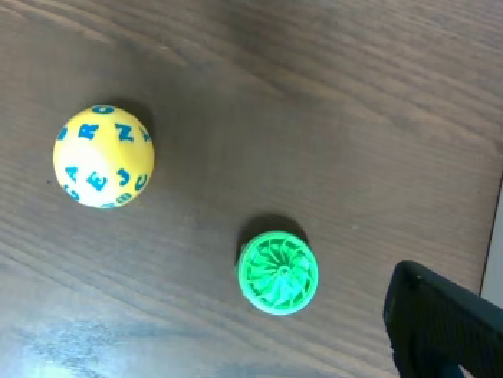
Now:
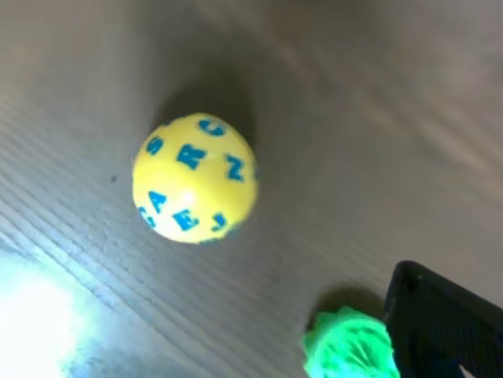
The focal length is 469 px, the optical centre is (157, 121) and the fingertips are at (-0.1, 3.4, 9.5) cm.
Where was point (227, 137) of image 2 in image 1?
[117, 113]
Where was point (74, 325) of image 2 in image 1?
[42, 311]
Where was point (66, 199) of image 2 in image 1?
[13, 207]
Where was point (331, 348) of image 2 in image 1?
[251, 264]
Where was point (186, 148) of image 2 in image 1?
[83, 127]
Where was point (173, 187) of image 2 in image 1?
[80, 157]
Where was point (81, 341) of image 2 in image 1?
[51, 323]
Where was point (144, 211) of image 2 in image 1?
[67, 187]
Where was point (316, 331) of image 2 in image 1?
[239, 256]
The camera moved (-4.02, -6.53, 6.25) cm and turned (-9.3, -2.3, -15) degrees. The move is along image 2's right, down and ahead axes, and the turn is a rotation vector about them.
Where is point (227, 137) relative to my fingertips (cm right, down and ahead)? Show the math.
Same point in image 1: (117, 113)
Lens distortion: small
Without the rotation = (117, 113) rotated by (9.3, 2.3, 15) degrees = (149, 29)
Shift in y = 29 - 137 = -108 px
Pixels from centre = 29 - 121 = -92 px
Depth = (focal length * move down - pixels from centre * move ahead) / shift = (469 * (-6.53) - (-92) * 6.25) / (-108) = (-3062.57 - (-575)) / (-108) = -2487.57 / (-108) = 23.0 cm
Right of the camera = (x - centre x) * depth / focal length = (227 - 157) * 23.0 / 469 = 3.4 cm
Down from the camera = (y - centre y) * depth / focal length = (137 - 121) * 23.0 / 469 = 0.8 cm
Offset = (right, down, depth) - fingertips = (3.4, 0.8, 23.0) - (-0.1, 3.4, 9.5) = (3.5, -2.6, 13.5) cm
Between the fingers? no
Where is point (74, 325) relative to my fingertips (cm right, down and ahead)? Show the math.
Same point in image 1: (42, 311)
Lens distortion: small
Without the rotation = (42, 311) rotated by (9.3, 2.3, 15) degrees = (33, 195)
Shift in y = 195 - 325 = -130 px
Pixels from centre = 195 - 121 = 74 px
Depth = (focal length * move down - pixels from centre * move ahead) / shift = (469 * (-6.53) - 74 * 6.25) / (-130) = (-3062.57 - 462.5) / (-130) = -3525.07 / (-130) = 27.1 cm
Right of the camera = (x - centre x) * depth / focal length = (74 - 157) * 27.1 / 469 = -4.8 cm
Down from the camera = (y - centre y) * depth / focal length = (325 - 121) * 27.1 / 469 = 11.8 cm
Offset = (right, down, depth) - fingertips = (-4.8, 11.8, 27.1) - (-0.1, 3.4, 9.5) = (-4.7, 8.4, 17.6) cm
Between the fingers? no
